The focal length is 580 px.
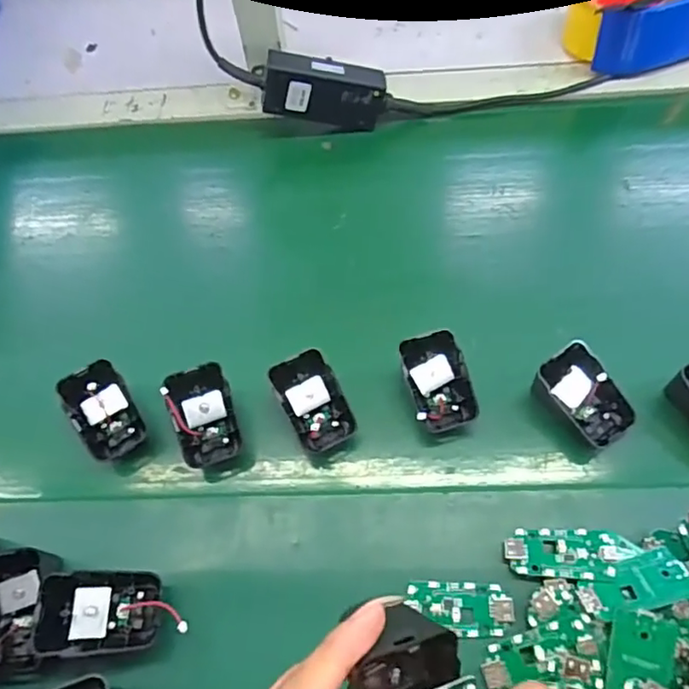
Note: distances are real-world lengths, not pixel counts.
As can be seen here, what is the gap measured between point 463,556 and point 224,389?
199mm

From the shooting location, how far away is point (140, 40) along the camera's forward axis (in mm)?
708

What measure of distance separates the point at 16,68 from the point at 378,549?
0.690 meters

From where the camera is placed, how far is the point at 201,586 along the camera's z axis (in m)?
0.371

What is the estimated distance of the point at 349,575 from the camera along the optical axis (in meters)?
0.363

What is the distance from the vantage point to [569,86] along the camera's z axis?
1.957ft

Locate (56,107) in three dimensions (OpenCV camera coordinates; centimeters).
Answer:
(-31.8, -26.2, 64.2)

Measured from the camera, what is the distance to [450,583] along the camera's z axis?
363 mm

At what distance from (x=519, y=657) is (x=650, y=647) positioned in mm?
70

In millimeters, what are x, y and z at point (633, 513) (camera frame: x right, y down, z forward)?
(186, 109, 374)

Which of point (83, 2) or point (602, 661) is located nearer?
point (602, 661)

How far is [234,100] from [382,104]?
0.167 meters

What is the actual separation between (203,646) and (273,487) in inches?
4.23

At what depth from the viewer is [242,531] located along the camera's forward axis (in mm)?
388

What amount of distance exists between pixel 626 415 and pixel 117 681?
1.208 feet

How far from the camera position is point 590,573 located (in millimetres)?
349

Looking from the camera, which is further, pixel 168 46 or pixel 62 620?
pixel 168 46

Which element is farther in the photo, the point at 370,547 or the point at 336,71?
the point at 336,71

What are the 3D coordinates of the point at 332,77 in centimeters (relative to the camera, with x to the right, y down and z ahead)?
(-1.1, -25.1, 54.6)

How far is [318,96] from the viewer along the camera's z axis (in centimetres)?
55.5

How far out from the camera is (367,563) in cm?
36.7

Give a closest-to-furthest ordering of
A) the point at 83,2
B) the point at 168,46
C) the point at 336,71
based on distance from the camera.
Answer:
1. the point at 336,71
2. the point at 168,46
3. the point at 83,2

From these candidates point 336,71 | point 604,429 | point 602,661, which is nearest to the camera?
point 602,661
